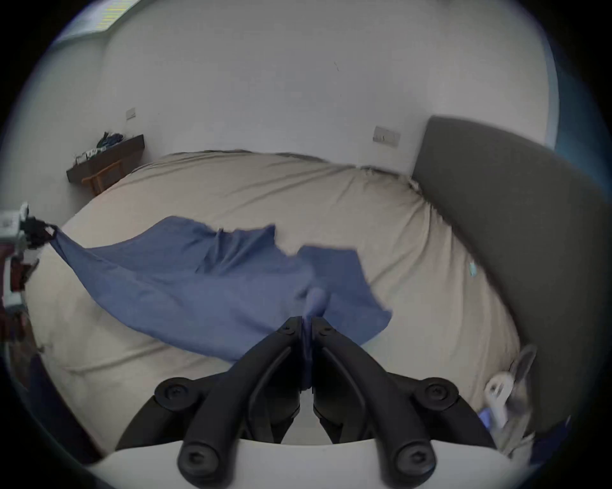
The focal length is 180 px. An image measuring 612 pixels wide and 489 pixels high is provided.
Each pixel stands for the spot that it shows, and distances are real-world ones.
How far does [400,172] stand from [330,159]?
19.88 inches

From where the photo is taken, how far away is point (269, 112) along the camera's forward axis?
3.082 ft

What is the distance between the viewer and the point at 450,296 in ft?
1.12

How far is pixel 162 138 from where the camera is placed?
1034mm

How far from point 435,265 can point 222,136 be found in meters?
1.41

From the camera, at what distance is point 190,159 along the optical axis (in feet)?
3.10

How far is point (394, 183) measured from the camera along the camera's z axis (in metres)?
0.95

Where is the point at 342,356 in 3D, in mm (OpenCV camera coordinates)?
(16, 47, 65)

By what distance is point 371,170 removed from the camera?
1.07 metres

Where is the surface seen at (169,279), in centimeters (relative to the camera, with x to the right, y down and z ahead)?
(-25.2, 6.3, 27.2)

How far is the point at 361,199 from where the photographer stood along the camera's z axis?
68.6cm

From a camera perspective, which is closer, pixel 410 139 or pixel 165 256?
pixel 165 256

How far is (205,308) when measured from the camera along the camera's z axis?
0.773 ft

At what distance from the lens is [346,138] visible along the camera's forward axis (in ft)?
3.31

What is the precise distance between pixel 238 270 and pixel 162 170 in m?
1.01

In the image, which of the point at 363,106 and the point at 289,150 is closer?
the point at 363,106

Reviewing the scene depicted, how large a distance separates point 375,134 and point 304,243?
974 millimetres

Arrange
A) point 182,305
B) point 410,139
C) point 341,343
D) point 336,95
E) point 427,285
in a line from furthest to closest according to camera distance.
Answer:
point 410,139 > point 336,95 > point 427,285 > point 182,305 > point 341,343

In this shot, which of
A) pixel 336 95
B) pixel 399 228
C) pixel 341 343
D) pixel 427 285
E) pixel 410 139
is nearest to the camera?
pixel 341 343

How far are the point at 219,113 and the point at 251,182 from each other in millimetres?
787

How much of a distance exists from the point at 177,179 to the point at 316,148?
0.85 metres

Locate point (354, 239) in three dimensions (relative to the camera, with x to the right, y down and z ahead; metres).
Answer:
(0.132, -0.015, 0.477)
